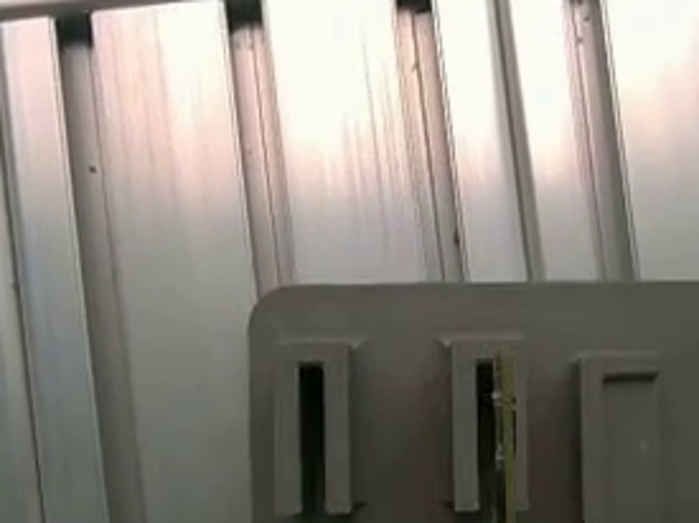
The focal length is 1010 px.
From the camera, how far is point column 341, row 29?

24.7cm.

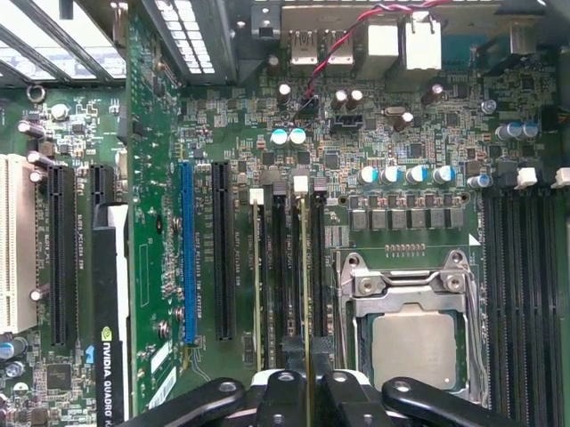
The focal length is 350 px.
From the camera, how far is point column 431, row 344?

18.1cm.

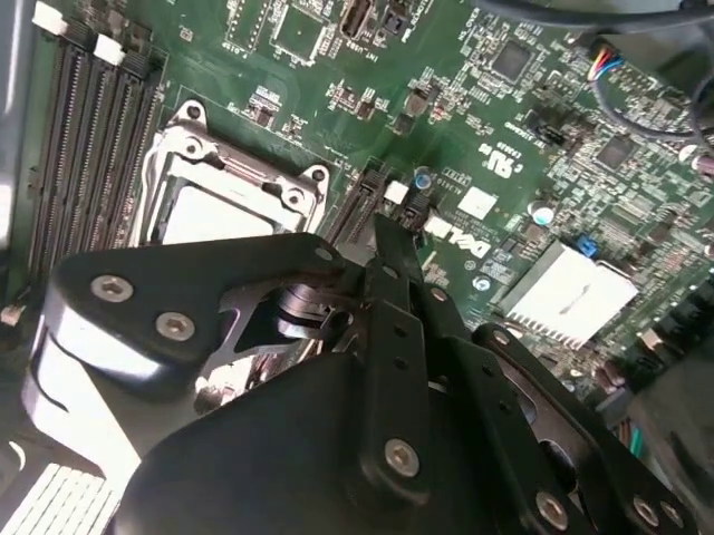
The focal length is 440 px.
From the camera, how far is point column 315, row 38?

16.3cm.

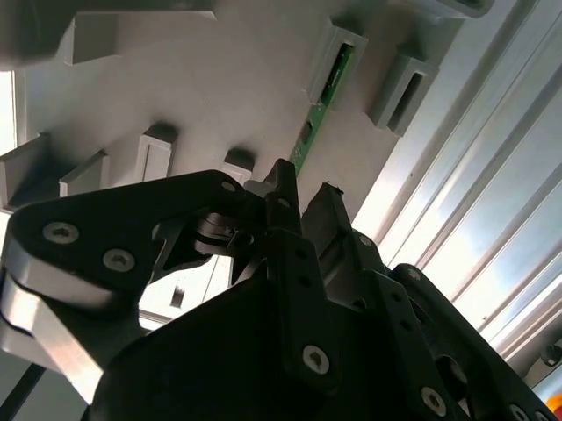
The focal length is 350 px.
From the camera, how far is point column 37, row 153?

19.9cm.

